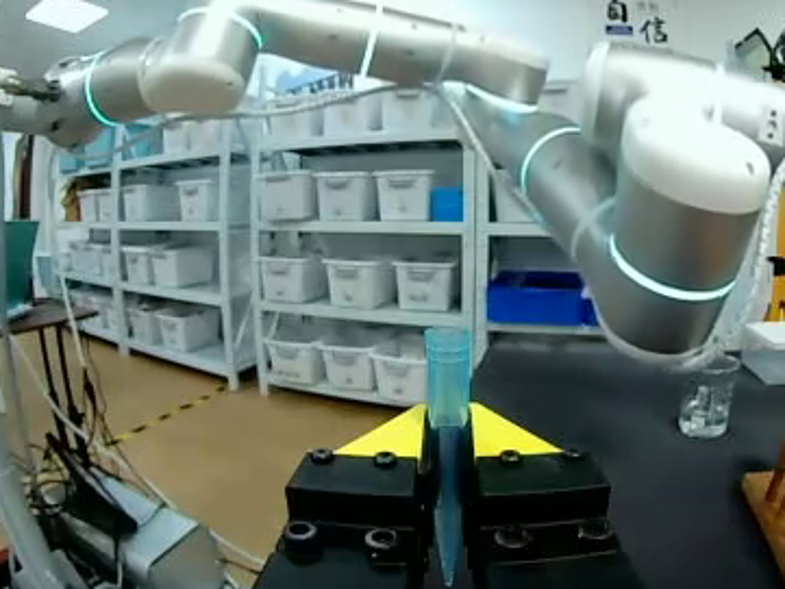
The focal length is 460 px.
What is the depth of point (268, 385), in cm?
240.5
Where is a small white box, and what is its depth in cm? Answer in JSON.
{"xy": [346, 196], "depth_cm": 215.5}
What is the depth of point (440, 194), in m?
2.075
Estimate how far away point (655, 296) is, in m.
0.289
